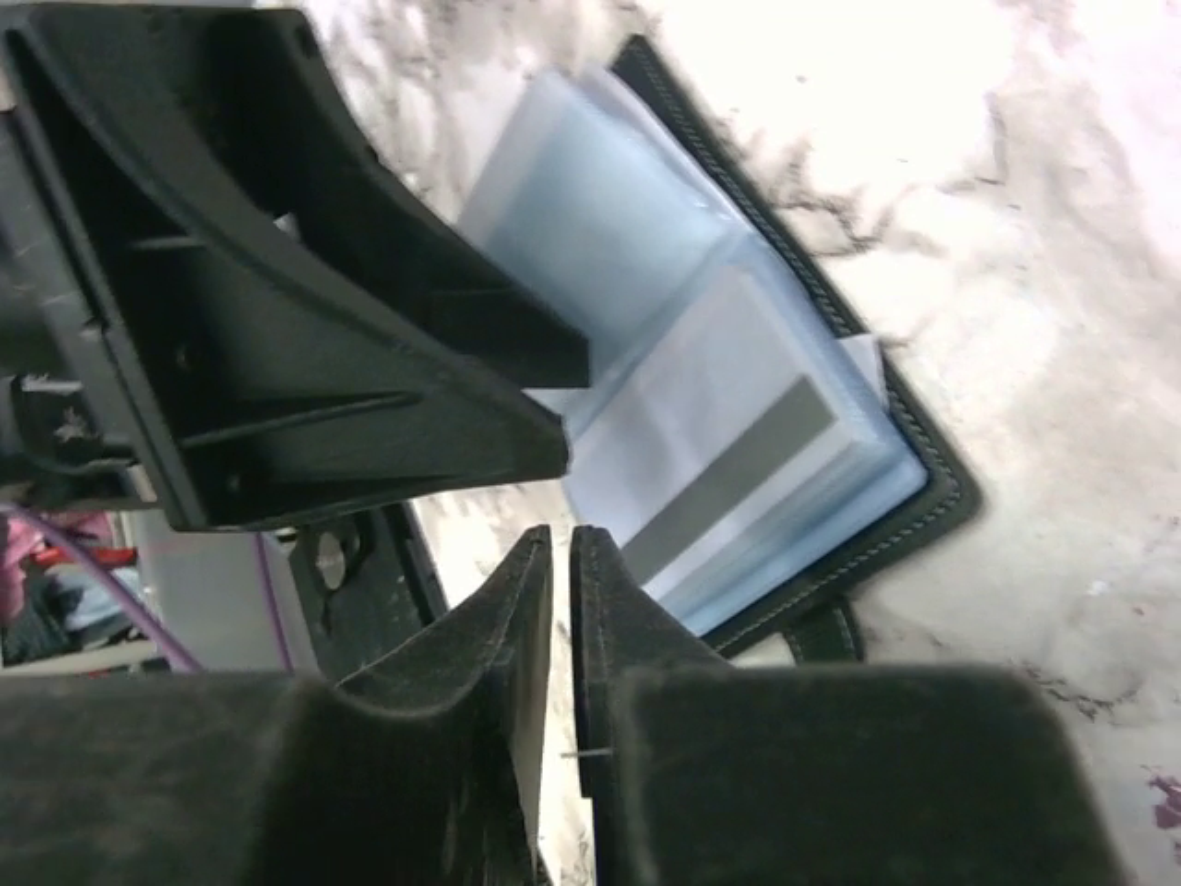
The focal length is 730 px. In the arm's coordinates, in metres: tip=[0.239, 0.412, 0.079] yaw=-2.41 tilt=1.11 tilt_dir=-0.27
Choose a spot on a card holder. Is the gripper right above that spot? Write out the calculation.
Card holder: pixel (805, 610)
Going straight down, the gripper lands at: (704, 524)
Error right in the picture: about 0.022 m
Error up in the picture: about -0.019 m
Picture right, in the arm's axes = (cos(yaw), sin(yaw)) = (cos(-2.41), sin(-2.41)) = (-0.744, -0.668)
Picture up, in the arm's axes = (-sin(yaw), cos(yaw)) = (0.668, -0.744)
Move = error right * picture right + error up * picture up = 0.022 * (-0.744, -0.668) + (-0.019) * (0.668, -0.744) = (-0.029, -0.001) m
Goal = tip + move = (0.239, 0.412) + (-0.029, -0.001) = (0.210, 0.411) m
Distance to move = sqrt((-0.029)^2 + (-0.001)^2) = 0.029 m
Lined up (within 0.02 m)? 0.029 >= 0.02, so no
